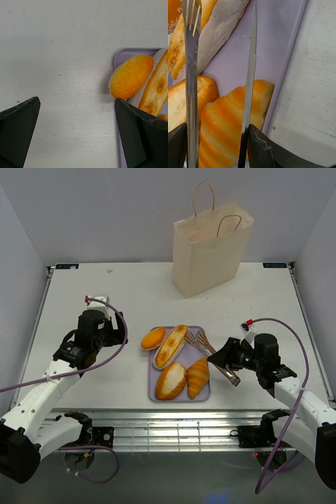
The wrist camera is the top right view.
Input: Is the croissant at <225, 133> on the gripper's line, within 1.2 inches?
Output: nope
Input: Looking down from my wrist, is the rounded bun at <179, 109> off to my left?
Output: yep
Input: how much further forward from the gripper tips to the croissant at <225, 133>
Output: approximately 0.9 inches
